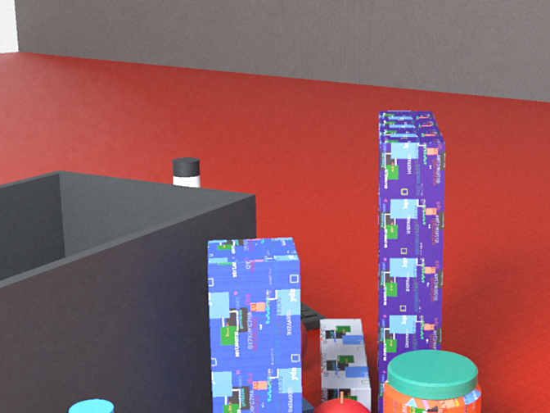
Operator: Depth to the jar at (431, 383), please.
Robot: 77.4 cm
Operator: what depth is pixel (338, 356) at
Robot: 99.9 cm
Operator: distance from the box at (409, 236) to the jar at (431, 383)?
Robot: 14.4 cm
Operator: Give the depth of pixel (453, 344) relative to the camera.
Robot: 113.0 cm
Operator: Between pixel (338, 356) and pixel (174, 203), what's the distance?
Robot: 23.2 cm
